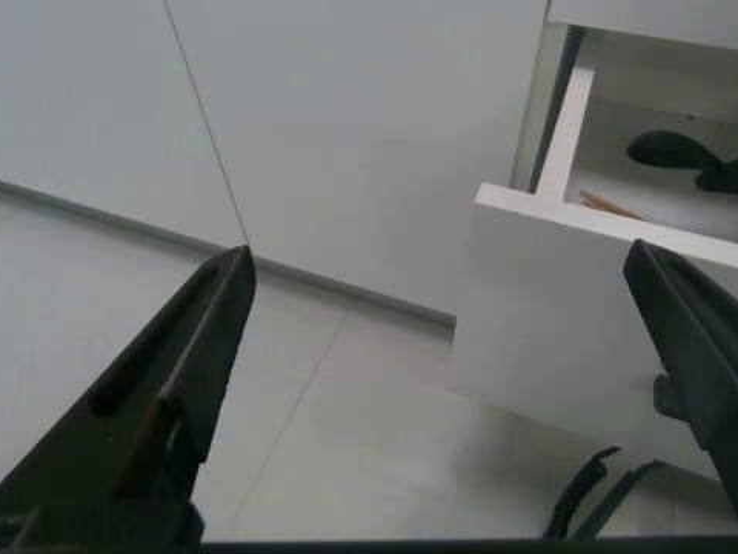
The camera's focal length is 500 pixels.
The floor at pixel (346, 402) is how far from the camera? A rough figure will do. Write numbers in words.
Seventy-six centimetres
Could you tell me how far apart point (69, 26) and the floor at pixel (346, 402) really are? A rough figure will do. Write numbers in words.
Sixty centimetres
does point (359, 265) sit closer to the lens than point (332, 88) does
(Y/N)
N
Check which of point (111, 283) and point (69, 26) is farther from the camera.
Point (111, 283)
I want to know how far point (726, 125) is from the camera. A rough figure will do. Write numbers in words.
Fifty-eight centimetres
